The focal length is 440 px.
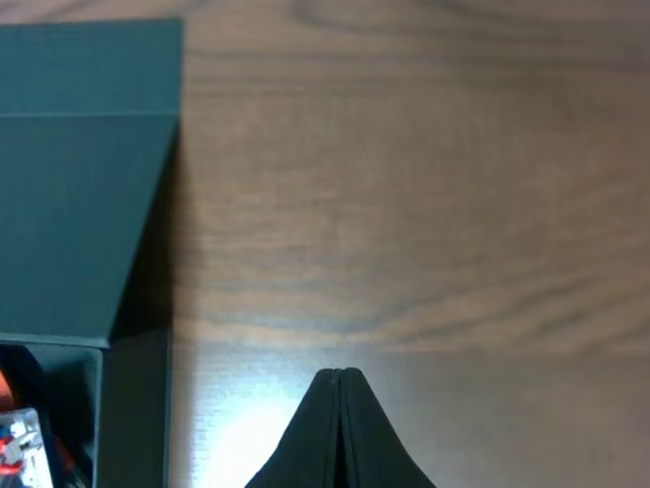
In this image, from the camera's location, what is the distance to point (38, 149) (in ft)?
1.139

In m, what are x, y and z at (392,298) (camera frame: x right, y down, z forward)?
(0.049, 0.040, 0.320)

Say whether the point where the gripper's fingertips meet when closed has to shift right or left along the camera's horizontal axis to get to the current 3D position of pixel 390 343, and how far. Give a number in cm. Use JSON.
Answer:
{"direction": "right", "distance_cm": 4.6}

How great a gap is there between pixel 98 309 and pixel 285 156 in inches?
6.47

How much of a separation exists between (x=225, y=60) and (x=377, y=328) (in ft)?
0.773

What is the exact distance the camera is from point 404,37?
0.320 meters

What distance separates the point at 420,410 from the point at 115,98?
1.103ft

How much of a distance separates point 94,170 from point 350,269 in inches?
8.05

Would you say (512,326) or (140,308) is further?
(140,308)

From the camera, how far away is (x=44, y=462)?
0.310m

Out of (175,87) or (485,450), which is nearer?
(485,450)

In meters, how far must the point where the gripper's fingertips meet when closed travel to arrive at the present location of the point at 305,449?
0.031

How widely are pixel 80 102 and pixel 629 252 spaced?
42.9cm

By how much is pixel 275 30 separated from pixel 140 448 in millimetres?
320

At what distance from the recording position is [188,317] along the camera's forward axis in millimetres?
344

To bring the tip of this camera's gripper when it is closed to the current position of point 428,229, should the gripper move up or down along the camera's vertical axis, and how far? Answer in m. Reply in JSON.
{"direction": "up", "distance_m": 0.045}

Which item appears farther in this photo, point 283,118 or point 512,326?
point 283,118

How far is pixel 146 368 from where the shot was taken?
320 mm

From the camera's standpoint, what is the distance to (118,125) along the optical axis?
0.351m

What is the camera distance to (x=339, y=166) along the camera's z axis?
32.7cm

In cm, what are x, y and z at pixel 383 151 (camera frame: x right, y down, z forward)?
(4.4, -6.8, 32.2)

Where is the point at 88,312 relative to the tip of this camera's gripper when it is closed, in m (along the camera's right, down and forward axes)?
(-0.149, 0.008, 0.181)

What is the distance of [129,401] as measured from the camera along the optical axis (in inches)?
11.70

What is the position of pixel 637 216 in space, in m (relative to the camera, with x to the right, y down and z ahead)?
(0.216, -0.019, 0.295)

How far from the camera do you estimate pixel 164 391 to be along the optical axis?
0.344 metres
